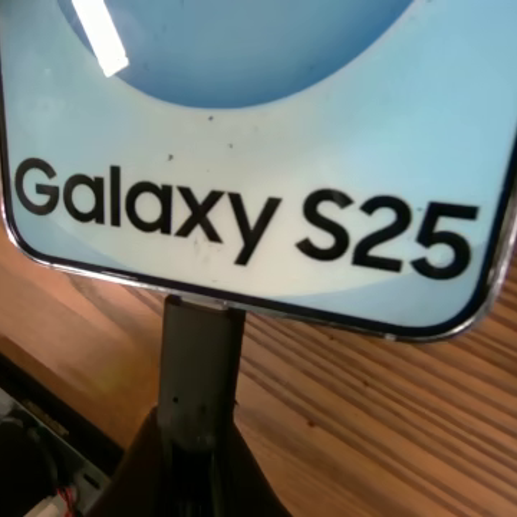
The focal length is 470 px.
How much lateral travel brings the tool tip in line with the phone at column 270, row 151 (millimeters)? Right by 10 mm.
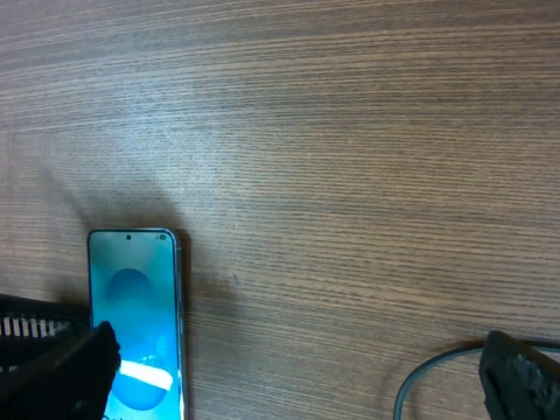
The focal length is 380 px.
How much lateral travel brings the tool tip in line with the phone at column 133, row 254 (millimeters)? Left by 107 mm.
